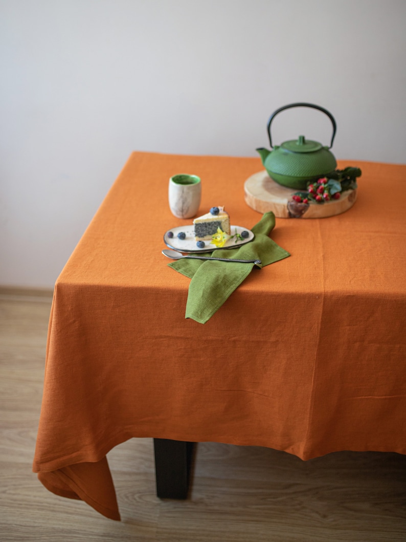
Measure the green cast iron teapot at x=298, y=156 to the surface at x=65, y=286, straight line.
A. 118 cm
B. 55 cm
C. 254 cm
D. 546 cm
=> B. 55 cm
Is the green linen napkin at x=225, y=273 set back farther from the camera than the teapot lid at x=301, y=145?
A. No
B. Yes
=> A. No
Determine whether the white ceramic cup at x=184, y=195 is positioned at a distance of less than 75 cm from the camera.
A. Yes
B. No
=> B. No
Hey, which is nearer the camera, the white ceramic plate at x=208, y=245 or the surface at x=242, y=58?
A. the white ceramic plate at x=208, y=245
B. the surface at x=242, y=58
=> A. the white ceramic plate at x=208, y=245
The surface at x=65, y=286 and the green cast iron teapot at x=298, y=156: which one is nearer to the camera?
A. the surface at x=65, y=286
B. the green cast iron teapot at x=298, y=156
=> A. the surface at x=65, y=286
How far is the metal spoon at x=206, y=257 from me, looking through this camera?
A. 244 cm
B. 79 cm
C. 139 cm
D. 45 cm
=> C. 139 cm
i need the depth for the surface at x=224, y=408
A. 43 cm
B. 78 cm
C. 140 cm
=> C. 140 cm
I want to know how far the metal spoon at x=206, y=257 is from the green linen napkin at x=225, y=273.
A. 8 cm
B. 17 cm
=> A. 8 cm
